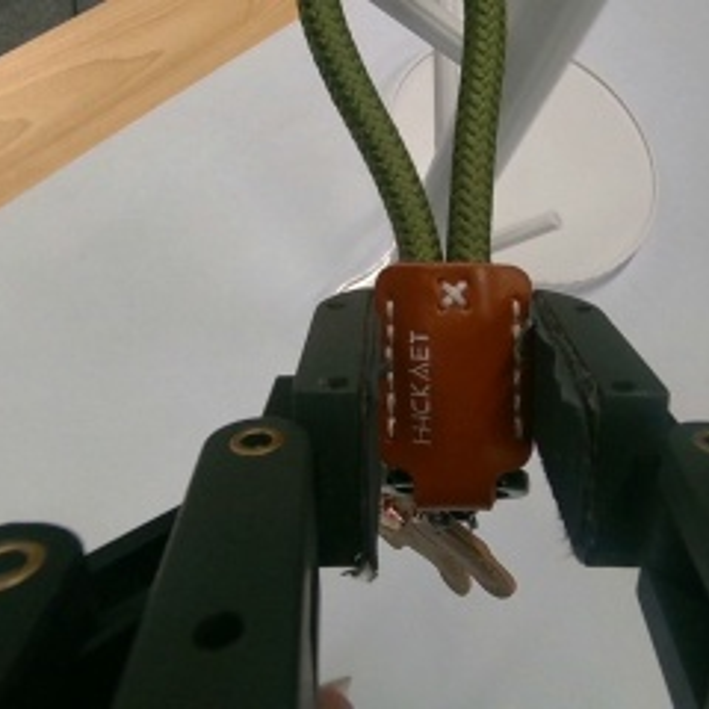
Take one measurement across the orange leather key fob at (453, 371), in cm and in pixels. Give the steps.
Actual size ≈ 3.7 cm
Edge pixels: (453, 264), (453, 509)
Size in pixels = 509 - 264 = 245 px
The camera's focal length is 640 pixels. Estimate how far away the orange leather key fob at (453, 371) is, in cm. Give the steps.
Depth = focal length × actual size / size in pixels = 640 × 3.7 / 245 = 9.7 cm
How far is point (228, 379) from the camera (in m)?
0.302
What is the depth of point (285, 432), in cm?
7.6
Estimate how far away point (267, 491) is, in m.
0.066
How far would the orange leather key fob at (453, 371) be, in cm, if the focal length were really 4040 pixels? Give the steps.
Depth = focal length × actual size / size in pixels = 4040 × 3.7 / 245 = 61.0 cm
